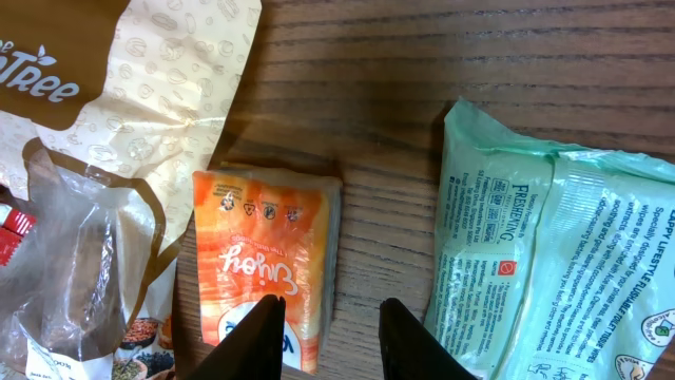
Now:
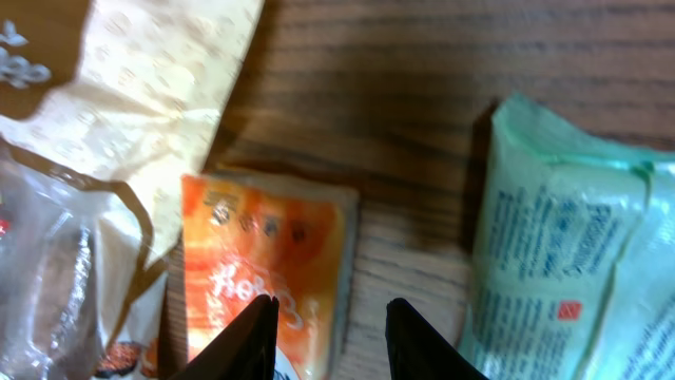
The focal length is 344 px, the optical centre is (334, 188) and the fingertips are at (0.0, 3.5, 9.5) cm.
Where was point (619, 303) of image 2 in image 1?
[541, 259]
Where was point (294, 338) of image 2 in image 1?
[291, 302]
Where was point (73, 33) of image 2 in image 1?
[99, 56]
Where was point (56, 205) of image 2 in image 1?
[87, 200]
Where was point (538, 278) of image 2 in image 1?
[481, 243]
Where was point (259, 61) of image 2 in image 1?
[254, 74]
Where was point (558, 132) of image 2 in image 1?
[490, 128]
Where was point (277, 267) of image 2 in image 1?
[275, 244]
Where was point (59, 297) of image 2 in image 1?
[88, 280]
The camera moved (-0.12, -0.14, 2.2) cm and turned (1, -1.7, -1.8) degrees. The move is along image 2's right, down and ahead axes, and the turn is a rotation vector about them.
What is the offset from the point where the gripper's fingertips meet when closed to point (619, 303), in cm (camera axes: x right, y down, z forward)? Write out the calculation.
Match in image 1: (541, 259)
Lens distortion: small
Corrected for the turn = (541, 259) rotated by (-1, 1.7, 1.8) degrees = (554, 273)
Shift in x = 554 − 619 = -65 px
Pixels from centre = 554 − 334 = 220 px
Depth = (focal length × move right − pixels from centre × move ahead) / shift = (344 × (-0.12) − 220 × 2.2) / (-65) = (-41.28 − 484) / (-65) = -525.28 / (-65) = 8.1 cm
Right of the camera = (x − centre x) × depth / focal length = (619 − 334) × 8.1 / 344 = 6.7 cm
Down from the camera = (y − centre y) × depth / focal length = (303 − 188) × 8.1 / 344 = 2.7 cm
From the fingertips = (right, down, depth) − fingertips = (6.7, 2.7, 8.1) − (0.0, 3.5, 9.5) = (6.7, -0.8, -1.4) cm
Is that point where the fingertips would close? no
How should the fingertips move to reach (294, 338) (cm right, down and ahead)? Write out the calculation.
Match in image 1: (291, 302)
Lens distortion: small
Corrected for the turn = (291, 302) rotated by (-1, 1.7, 1.8) degrees = (297, 307)
Shift in y = 307 − 338 = -31 px
Pixels from centre = 307 − 188 = 119 px
Depth = (focal length × move down − pixels from centre × move ahead) / shift = (344 × (-0.14) − 119 × 2.2) / (-31) = (-48.16 − 261.8) / (-31) = -309.96 / (-31) = 10.0 cm
Right of the camera = (x − centre x) × depth / focal length = (294 − 334) × 10.0 / 344 = -1.2 cm
Down from the camera = (y − centre y) × depth / focal length = (338 − 188) × 10.0 / 344 = 4.4 cm
From the fingertips = (right, down, depth) − fingertips = (-1.2, 4.4, 10.0) − (0.0, 3.5, 9.5) = (-1.2, 0.9, 0.5) cm
Is that point where the fingertips would close? maybe
